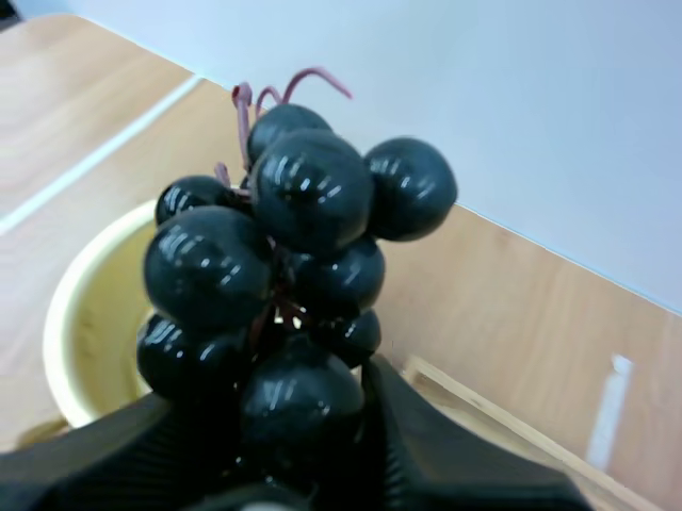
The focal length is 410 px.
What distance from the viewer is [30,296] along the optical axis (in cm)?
28.9

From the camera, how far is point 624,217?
273mm

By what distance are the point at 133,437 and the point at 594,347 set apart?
12.20 inches

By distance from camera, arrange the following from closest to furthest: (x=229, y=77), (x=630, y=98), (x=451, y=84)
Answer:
(x=630, y=98) < (x=451, y=84) < (x=229, y=77)

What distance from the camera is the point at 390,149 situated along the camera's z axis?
8.6 cm

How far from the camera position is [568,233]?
0.31m

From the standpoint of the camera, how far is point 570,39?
0.701 ft

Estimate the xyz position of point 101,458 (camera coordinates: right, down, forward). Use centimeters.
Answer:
(-3.5, 2.9, 6.0)

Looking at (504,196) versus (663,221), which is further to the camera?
(504,196)

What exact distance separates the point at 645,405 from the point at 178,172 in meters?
0.39

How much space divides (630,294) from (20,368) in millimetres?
434

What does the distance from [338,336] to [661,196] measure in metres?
0.25

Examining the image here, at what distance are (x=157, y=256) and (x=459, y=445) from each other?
0.06 m

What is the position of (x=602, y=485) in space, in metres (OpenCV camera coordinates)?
(0.144, 0.126, 0.228)

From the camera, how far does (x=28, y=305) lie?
0.29m

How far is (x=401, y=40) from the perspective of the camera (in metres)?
0.27

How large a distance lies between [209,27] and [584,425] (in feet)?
1.40

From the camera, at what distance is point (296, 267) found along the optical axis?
0.09 meters

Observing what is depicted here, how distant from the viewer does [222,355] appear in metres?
0.08

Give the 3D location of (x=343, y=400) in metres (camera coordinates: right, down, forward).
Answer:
(0.000, 0.028, 0.081)

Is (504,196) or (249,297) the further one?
(504,196)

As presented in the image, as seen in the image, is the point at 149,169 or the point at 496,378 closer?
the point at 496,378

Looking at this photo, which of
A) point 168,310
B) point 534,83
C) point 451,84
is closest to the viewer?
point 168,310
